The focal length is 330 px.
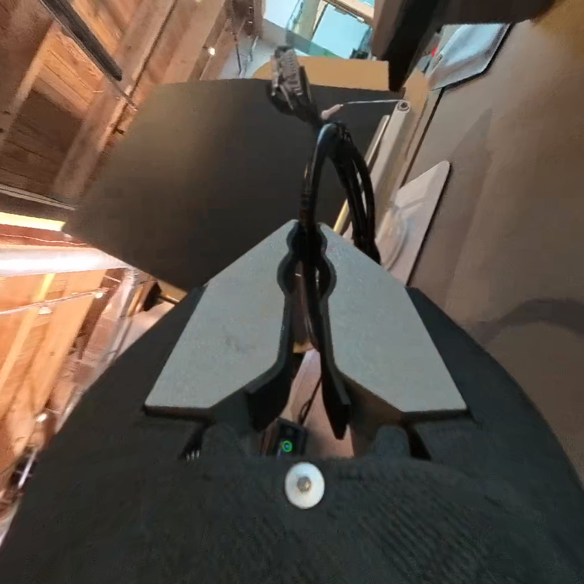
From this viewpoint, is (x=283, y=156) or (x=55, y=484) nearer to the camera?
(x=55, y=484)

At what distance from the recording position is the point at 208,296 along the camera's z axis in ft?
0.310

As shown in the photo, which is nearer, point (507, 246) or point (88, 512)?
point (88, 512)

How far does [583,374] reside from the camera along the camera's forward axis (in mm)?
150

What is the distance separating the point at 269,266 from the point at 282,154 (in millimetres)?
303

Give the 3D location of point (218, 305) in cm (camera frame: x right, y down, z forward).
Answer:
(-2.0, 0.3, 9.1)

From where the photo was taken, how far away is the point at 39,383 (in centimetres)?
521.3

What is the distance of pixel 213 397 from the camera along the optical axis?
0.228 ft

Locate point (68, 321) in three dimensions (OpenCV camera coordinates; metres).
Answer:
(-3.300, 0.381, 5.124)

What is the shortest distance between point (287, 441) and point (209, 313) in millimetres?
432

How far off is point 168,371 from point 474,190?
322 mm

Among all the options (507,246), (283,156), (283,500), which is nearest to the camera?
(283,500)

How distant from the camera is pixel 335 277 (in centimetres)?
9.9

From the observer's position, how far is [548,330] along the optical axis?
174 millimetres

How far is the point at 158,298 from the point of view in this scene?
3627mm

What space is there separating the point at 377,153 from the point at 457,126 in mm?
160

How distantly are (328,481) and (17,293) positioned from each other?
4855 mm

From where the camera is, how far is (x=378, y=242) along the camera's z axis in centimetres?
47.9

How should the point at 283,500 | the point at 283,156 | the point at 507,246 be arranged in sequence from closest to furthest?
the point at 283,500 < the point at 507,246 < the point at 283,156

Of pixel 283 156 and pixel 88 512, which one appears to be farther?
pixel 283 156

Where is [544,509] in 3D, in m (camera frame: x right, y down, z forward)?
(0.039, 0.033, 0.053)

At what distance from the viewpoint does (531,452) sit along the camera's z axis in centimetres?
5.9

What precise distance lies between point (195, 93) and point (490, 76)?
1.306 ft
